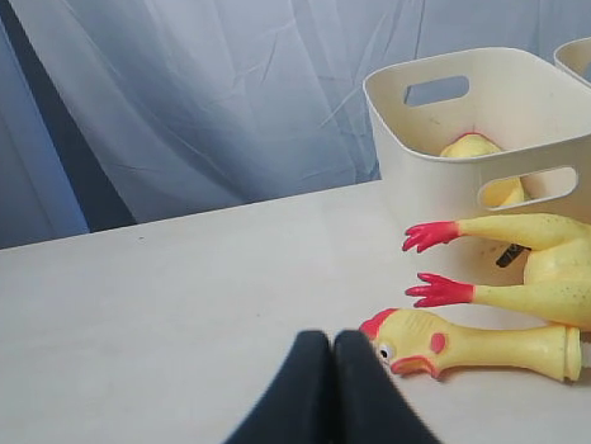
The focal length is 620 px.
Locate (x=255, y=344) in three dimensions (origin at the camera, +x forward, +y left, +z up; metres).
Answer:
(0.549, 0.034, -0.106)

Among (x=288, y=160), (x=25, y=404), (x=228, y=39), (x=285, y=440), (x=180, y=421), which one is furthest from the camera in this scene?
(x=288, y=160)

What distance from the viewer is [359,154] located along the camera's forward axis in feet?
2.992

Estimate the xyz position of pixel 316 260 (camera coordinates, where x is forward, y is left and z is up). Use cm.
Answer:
(64.0, -2.2, -4.0)

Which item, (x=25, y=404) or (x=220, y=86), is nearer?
(x=25, y=404)

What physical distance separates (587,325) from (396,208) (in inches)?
8.86

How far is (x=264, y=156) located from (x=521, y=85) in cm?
41.1

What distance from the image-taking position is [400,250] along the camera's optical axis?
2.062ft

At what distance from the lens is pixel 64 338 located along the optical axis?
60.6 centimetres

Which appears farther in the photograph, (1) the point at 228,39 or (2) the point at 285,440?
(1) the point at 228,39

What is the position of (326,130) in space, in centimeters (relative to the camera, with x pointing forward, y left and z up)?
(89.4, -4.5, 13.3)

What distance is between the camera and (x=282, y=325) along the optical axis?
563 millimetres

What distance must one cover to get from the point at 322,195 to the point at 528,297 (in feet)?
1.146

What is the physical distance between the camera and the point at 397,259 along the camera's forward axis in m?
0.617

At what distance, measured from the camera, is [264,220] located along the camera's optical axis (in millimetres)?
727

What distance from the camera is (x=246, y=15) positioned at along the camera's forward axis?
81.1 cm

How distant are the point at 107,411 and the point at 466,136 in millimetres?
469

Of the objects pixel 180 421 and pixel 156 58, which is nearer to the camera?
pixel 180 421

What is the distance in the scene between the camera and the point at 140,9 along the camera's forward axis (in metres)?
0.838

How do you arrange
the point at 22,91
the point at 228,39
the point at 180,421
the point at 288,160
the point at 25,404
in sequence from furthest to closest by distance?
the point at 22,91 → the point at 288,160 → the point at 228,39 → the point at 25,404 → the point at 180,421

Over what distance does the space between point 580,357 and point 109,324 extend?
16.41 inches

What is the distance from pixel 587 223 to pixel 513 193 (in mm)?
106

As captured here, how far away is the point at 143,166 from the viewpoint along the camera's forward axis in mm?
1046
